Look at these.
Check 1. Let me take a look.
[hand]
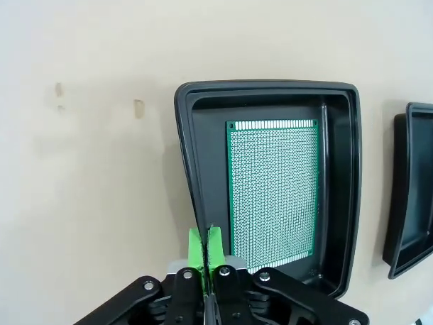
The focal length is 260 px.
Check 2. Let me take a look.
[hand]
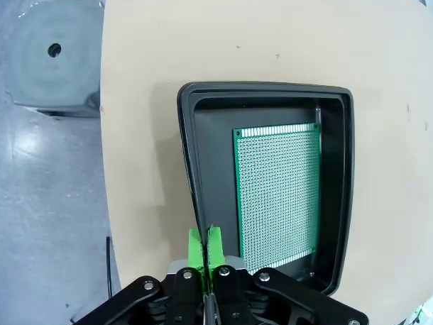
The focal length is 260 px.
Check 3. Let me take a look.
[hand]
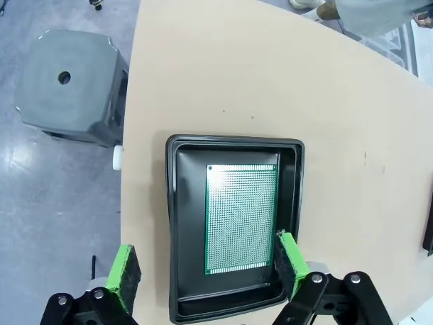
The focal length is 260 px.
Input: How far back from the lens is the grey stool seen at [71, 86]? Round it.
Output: 57 cm
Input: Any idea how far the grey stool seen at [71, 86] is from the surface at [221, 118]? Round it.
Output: 52 cm
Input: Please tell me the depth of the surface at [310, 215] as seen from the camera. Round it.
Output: 30 cm
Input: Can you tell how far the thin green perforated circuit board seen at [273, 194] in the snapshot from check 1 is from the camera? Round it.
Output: 18 cm
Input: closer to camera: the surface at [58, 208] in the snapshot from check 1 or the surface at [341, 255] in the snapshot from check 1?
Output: the surface at [58, 208] in the snapshot from check 1
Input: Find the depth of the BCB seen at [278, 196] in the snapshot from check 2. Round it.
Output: 18 cm
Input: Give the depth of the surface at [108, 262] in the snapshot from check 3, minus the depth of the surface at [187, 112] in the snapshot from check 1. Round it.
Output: 92 cm
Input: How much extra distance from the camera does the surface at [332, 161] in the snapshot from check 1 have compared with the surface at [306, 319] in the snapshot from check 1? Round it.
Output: 11 cm
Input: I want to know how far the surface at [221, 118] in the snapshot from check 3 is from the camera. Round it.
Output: 25 cm
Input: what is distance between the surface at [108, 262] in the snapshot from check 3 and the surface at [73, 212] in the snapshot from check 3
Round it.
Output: 28 cm
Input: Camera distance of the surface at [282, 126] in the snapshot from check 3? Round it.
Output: 28 cm
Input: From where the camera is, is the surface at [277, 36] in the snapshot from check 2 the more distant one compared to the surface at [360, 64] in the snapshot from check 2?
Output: no
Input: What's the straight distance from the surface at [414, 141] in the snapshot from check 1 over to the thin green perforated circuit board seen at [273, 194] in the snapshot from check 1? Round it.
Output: 20 cm
